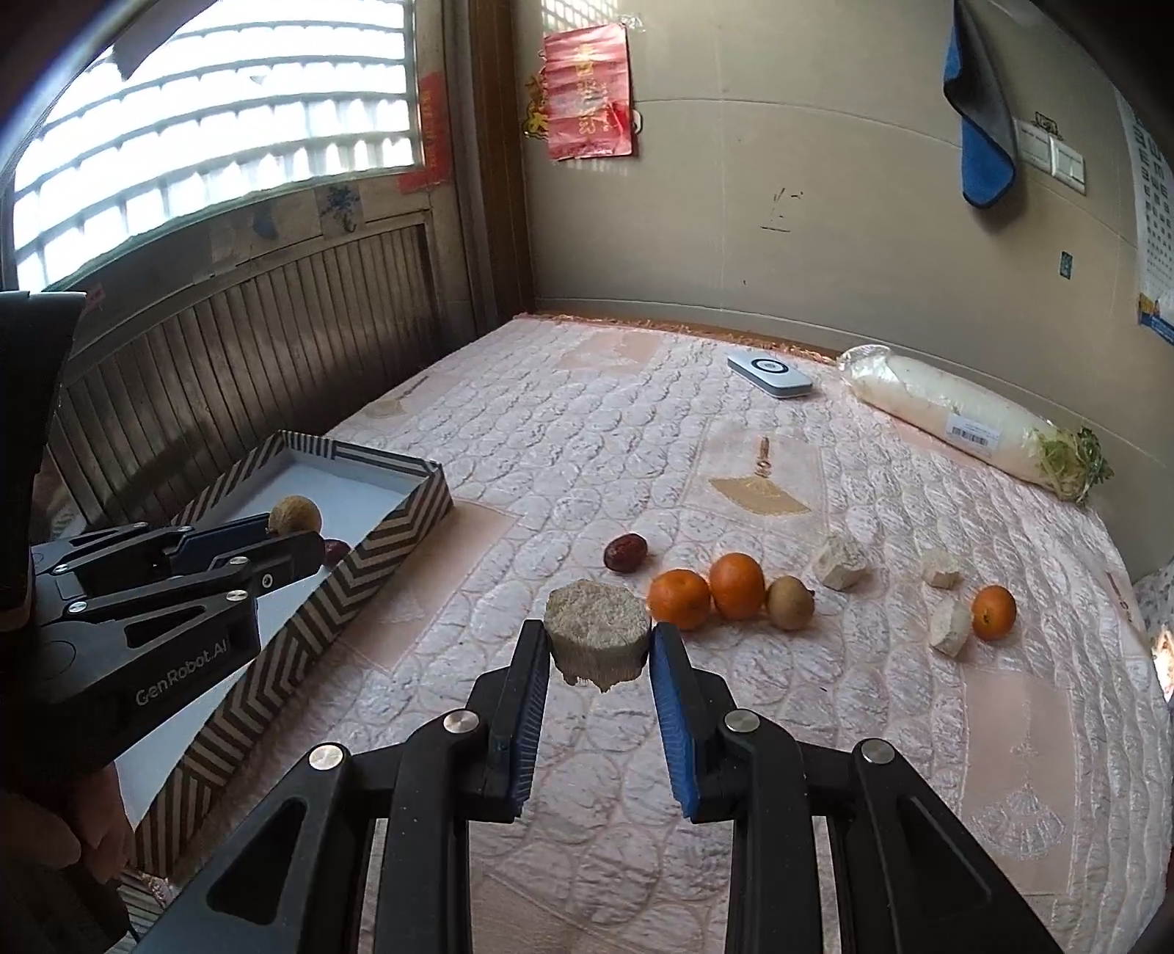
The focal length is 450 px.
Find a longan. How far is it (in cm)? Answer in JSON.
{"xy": [791, 602], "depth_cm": 20.9}
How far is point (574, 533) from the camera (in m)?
0.287
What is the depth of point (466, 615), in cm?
24.0
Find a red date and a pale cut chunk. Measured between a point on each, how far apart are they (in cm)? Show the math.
Red date: at (626, 551), depth: about 25.5 cm
Pale cut chunk: at (599, 637), depth: about 11.5 cm
Gap in the image plane: about 2.2 cm
Depth gap = 25.5 - 11.5 = 14.0 cm
Total distance = sqrt(gap in the image plane^2 + depth gap^2) = sqrt(2.2^2 + 14.0^2) = 14.2 cm
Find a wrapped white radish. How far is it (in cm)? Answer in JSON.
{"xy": [954, 415], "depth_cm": 32.2}
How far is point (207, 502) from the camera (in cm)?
29.5
